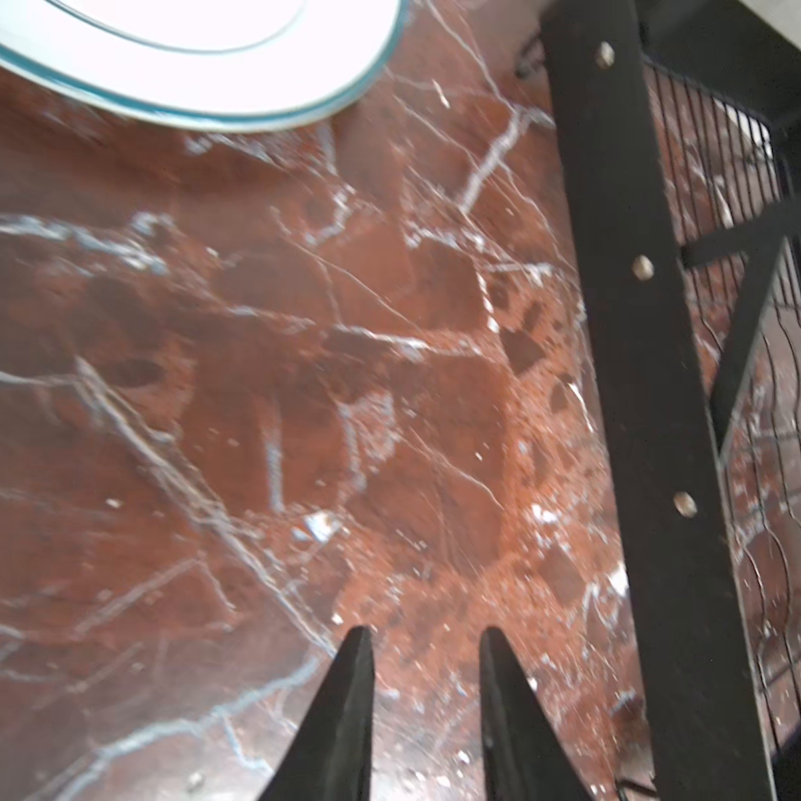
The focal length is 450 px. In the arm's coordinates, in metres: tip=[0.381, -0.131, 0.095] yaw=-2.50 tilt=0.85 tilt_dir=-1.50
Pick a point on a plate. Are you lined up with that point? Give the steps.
Plate: at (202, 65)
Going straight down, the gripper lands at: (315, 589)
Gap right in the picture ≈ -0.055 m
Gap up in the picture ≈ 0.174 m
Picture right, in the arm's axes = (cos(yaw), sin(yaw)) = (cos(-2.50), sin(-2.50)) = (-0.801, -0.598)
Picture up, in the arm's axes = (-sin(yaw), cos(yaw)) = (0.598, -0.801)
Move = gap right * picture right + gap up * picture up = -0.055 * (-0.801, -0.598) + 0.174 * (0.598, -0.801) = (0.148, -0.106) m
New position = tip + move = (0.381, -0.131) + (0.148, -0.106) = (0.529, -0.237) m
Distance to move = sqrt(0.148^2 + (-0.106)^2) = 0.182 m
Lined up (within 0.02 m)? 0.182 >= 0.02, so no
